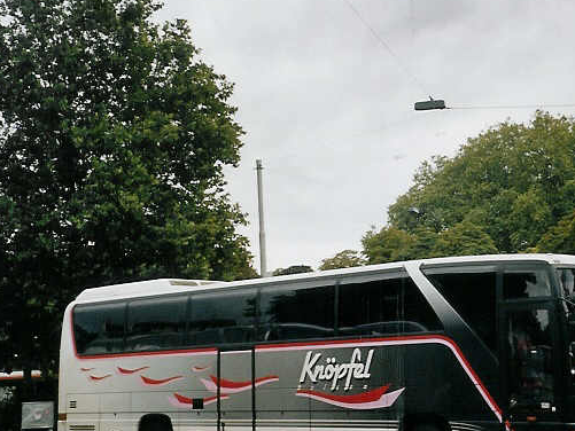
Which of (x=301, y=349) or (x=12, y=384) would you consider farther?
(x=12, y=384)

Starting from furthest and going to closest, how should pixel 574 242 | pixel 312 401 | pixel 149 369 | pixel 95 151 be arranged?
pixel 574 242 → pixel 95 151 → pixel 149 369 → pixel 312 401

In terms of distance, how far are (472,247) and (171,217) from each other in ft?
35.5

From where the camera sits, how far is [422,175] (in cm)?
2837

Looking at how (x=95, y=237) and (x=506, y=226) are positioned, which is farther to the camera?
(x=506, y=226)

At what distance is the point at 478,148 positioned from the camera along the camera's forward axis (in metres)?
40.1

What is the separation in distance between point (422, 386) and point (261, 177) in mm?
14272

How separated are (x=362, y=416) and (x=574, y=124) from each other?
156 feet

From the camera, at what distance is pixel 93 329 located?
20530mm

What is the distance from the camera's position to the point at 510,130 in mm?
46389

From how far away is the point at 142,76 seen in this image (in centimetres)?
3252

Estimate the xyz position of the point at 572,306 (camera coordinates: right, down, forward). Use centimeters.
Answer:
(362, 116, 1339)

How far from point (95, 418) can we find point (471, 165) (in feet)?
68.0

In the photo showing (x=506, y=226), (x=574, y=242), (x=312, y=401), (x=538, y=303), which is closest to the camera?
(x=538, y=303)

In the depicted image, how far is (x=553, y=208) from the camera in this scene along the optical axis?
48.7 metres

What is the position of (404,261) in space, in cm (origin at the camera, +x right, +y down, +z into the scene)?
(166, 66, 1506)

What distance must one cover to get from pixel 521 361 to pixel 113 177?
61.6 ft

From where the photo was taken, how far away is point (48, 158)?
30.4 meters

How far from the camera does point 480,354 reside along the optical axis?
1376cm

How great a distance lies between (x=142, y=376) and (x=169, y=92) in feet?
50.0

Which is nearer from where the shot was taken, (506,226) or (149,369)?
(149,369)

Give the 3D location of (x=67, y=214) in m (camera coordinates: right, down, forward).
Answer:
(-6.06, -0.01, 30.03)

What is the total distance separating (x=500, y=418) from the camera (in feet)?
44.0
